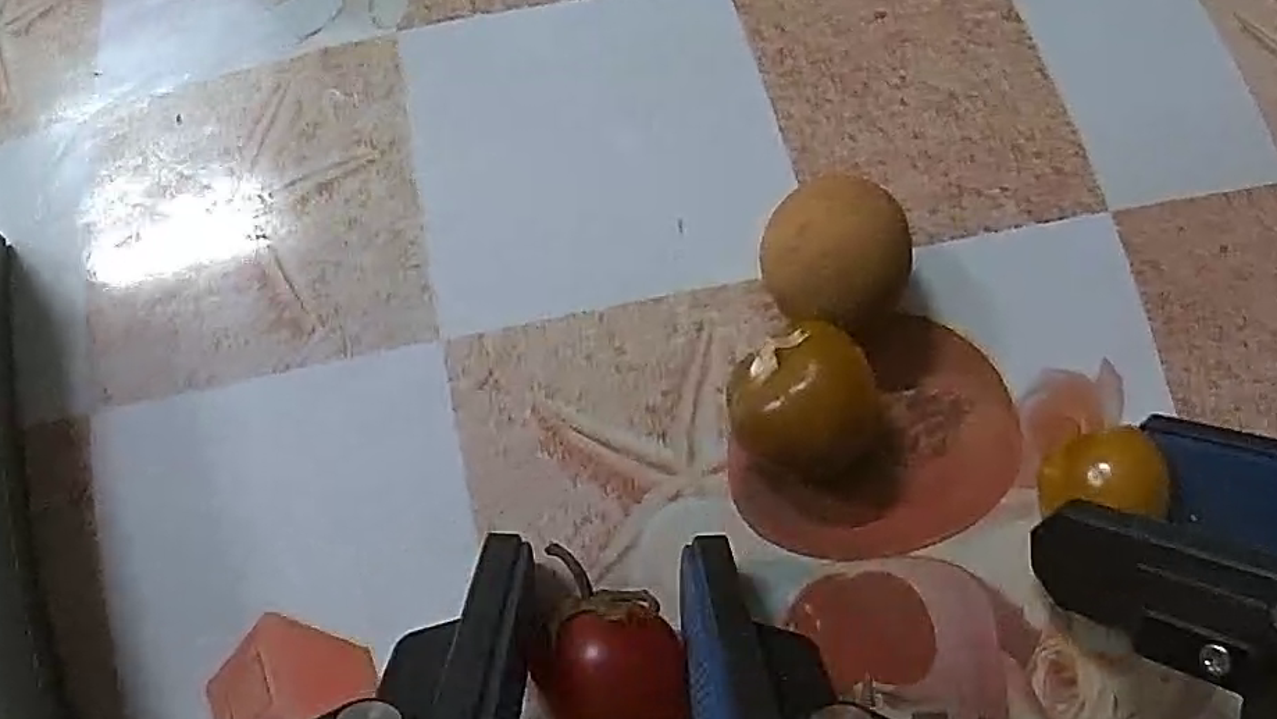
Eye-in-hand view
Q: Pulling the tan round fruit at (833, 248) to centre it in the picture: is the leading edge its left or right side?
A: left
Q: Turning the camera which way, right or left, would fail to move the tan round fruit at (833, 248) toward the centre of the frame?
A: left
